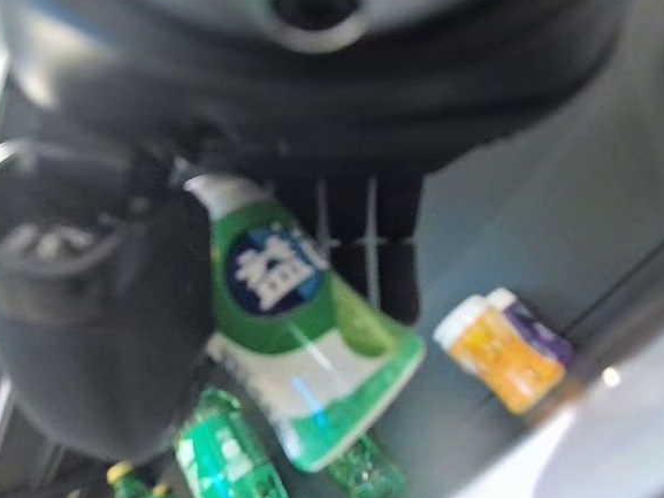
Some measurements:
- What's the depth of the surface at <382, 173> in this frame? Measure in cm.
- About 7.3 centimetres from the camera.
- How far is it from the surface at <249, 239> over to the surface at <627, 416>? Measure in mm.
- Estimated: 130 millimetres.
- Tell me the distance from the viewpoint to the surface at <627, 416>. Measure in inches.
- Estimated at 4.3 inches.
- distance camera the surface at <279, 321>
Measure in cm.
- About 7.6 centimetres from the camera.
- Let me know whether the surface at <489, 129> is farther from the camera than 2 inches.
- yes
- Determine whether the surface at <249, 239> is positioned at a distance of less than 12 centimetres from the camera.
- yes
